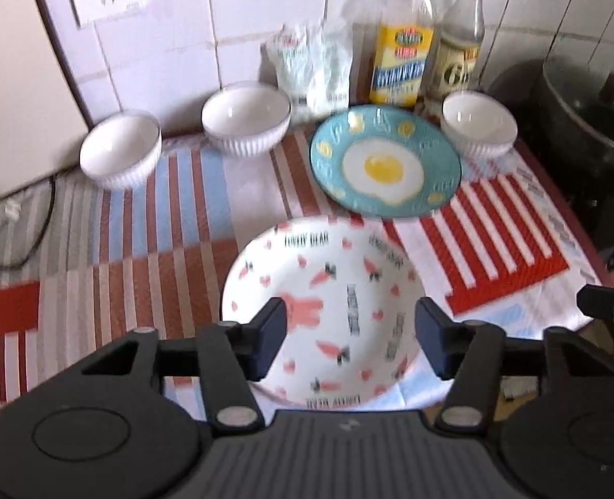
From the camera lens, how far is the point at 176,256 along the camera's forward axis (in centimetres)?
42.7

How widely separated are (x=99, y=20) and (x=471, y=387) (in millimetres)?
454

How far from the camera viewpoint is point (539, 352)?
0.252 ft

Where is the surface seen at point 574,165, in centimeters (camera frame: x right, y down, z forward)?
(39.9, -12.1, 46.3)

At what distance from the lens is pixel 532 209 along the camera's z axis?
45.6cm

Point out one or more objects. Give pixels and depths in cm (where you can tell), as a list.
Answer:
- cable (6,267)
- pink rabbit (303,312): 38.1 cm

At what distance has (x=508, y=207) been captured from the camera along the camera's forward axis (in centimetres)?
45.9

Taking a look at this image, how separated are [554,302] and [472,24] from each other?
37.1 cm

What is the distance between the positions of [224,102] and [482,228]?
37.2 cm

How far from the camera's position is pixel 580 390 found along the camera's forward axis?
2.30 inches

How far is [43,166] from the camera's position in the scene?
449 mm

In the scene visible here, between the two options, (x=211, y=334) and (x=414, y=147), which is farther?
(x=414, y=147)

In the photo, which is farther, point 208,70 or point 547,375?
point 208,70

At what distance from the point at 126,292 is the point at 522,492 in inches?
17.01

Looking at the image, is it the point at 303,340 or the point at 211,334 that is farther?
the point at 303,340

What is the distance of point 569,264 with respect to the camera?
0.412 meters

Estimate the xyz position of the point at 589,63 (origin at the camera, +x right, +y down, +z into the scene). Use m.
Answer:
(0.546, -0.357, 0.531)

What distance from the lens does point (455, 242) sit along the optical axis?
1.415ft
